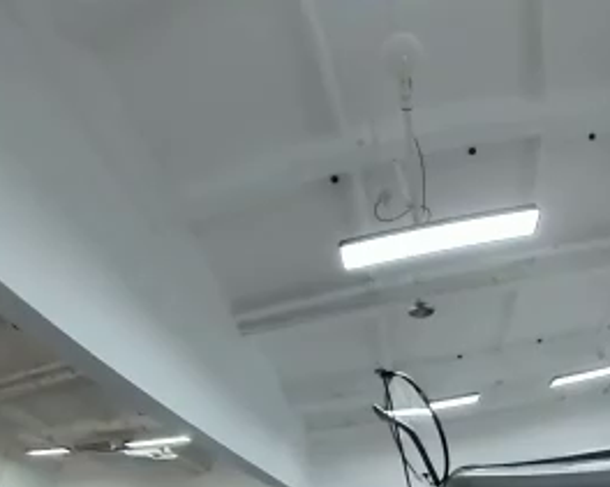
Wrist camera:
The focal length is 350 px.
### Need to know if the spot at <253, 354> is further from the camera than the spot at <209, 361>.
yes

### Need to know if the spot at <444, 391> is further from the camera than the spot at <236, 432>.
yes

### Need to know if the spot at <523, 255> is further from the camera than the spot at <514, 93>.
yes

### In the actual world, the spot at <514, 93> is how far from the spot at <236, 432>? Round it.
326 cm

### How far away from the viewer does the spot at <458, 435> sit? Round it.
405 cm

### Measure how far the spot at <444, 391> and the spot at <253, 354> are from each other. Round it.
262 cm

